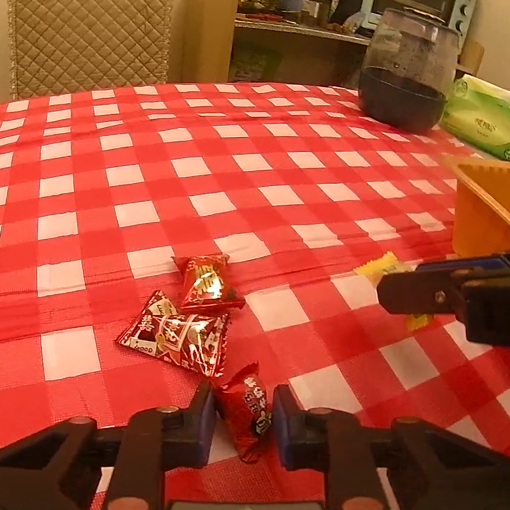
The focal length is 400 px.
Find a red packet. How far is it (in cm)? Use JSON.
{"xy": [192, 342], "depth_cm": 17.7}
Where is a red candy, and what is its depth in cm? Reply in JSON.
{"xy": [243, 397], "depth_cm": 14.3}
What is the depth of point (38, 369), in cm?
16.7
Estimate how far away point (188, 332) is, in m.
0.18
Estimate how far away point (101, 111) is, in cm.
39.1
